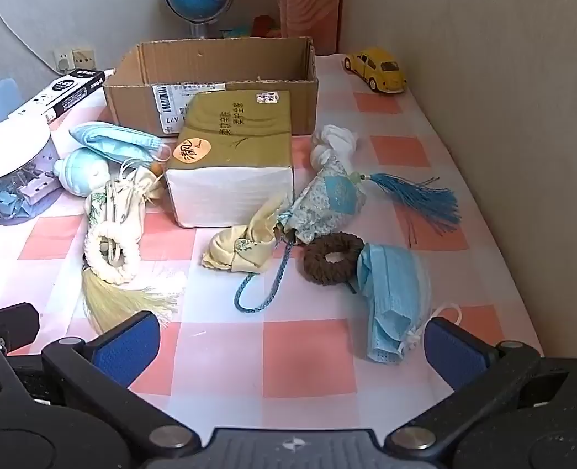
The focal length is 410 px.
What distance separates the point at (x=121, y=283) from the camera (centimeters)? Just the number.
29.1

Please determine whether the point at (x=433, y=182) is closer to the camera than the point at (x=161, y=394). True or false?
false

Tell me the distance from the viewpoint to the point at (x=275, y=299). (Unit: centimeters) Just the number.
28.3

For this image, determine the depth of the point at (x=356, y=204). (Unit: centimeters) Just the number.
33.5

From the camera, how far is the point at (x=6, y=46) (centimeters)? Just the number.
119.7

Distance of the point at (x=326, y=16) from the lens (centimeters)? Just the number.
92.5

